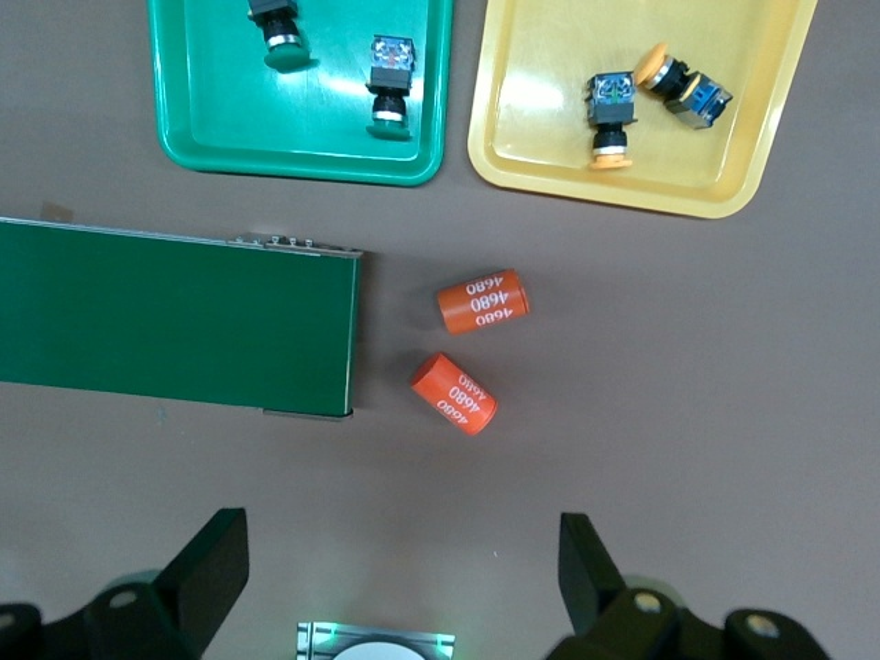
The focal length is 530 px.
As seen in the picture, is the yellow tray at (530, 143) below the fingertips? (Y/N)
N.
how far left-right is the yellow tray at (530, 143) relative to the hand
Right: 3.7 inches.
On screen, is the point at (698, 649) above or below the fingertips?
Below.
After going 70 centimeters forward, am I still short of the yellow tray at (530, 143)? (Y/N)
N.
